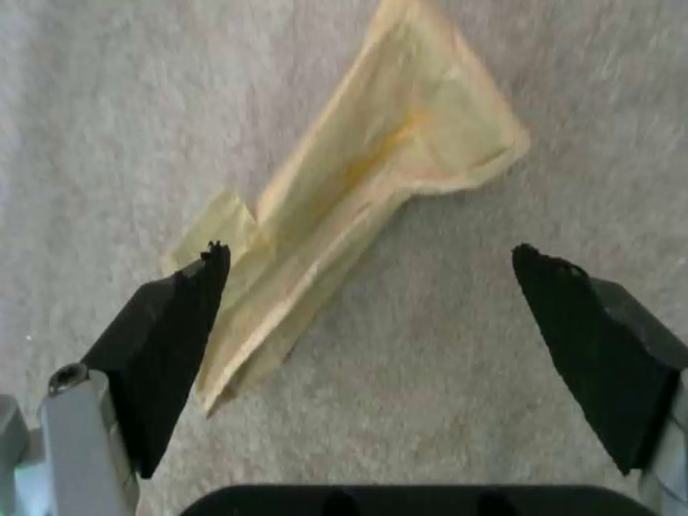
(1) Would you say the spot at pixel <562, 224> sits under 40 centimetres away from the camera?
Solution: yep
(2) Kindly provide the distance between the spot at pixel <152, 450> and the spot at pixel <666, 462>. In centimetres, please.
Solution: About 10.8 centimetres apart.
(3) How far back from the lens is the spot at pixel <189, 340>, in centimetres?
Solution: Maybe 9.7 centimetres.
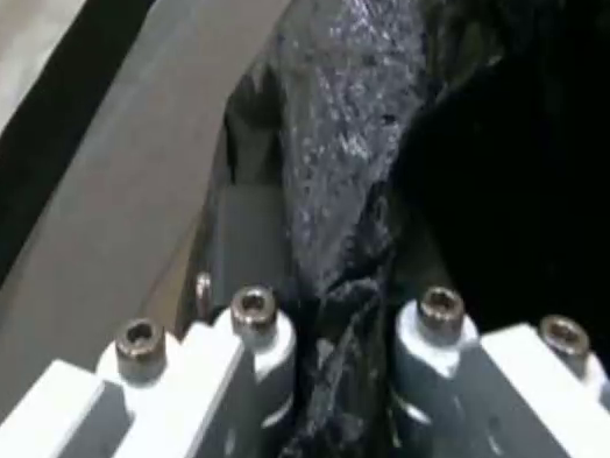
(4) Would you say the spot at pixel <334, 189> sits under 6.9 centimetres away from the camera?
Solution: nope
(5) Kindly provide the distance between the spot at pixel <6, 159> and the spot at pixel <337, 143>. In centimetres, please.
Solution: About 38.1 centimetres apart.
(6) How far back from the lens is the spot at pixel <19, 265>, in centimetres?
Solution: Maybe 45.4 centimetres.
